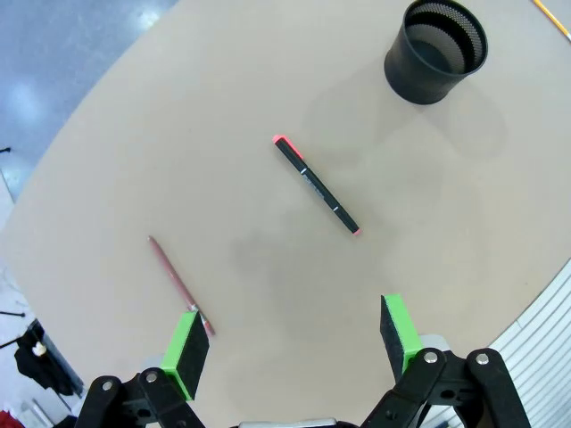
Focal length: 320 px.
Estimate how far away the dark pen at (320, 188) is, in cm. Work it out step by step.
Real span ≈ 13.5 cm
Edges: (276, 136), (358, 232)
Apparent span = √((358 − 276)² + (232 − 136)²) = 126 px
Distance = focal length × real span ÷ apparent span = 320 × 13.5 ÷ 126 = 34.3 cm
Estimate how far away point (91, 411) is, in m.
0.072
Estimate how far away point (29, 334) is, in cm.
142.3
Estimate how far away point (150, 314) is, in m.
0.382
